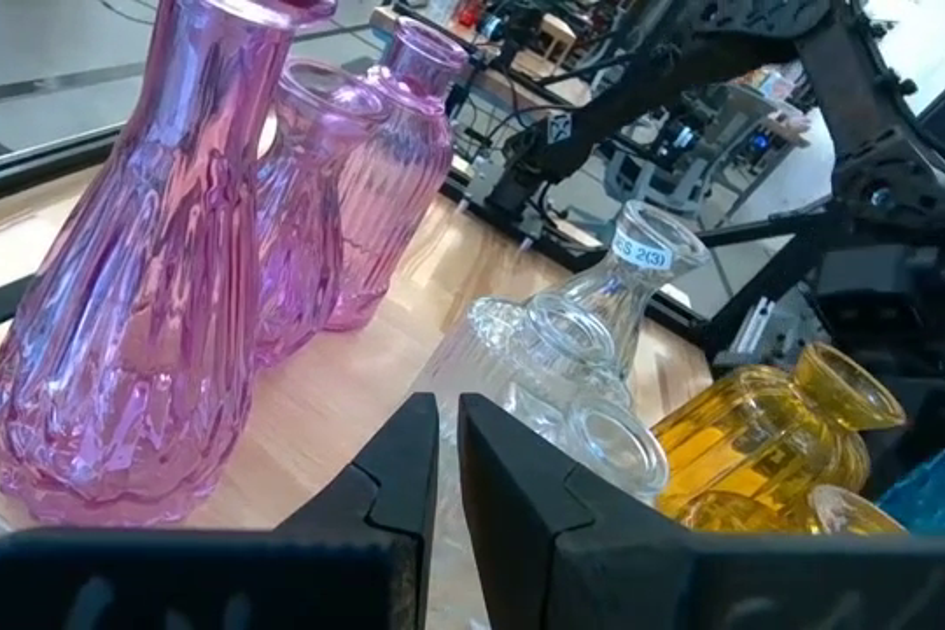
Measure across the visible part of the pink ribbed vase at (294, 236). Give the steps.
Real size ≈ 10.8 cm
Edges: (259, 364), (341, 71)
Size in the image = √((341 − 259)² + (364 − 71)²) = 304 px
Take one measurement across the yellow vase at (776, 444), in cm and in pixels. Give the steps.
Real size ≈ 5.0 cm
Edges: (755, 367), (793, 503)
Size in the image = √((793 − 755)² + (503 − 367)²) = 141 px
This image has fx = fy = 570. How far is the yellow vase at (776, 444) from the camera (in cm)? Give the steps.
Depth = focal length × real size ÷ size in the image = 570 × 5.0 ÷ 141 = 20.2 cm
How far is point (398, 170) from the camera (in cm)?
22.4
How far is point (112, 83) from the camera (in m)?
2.442
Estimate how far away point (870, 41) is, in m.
0.430
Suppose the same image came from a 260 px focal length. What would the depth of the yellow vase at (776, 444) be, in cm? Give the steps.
Depth = focal length × real size ÷ size in the image = 260 × 5.0 ÷ 141 = 9.2 cm
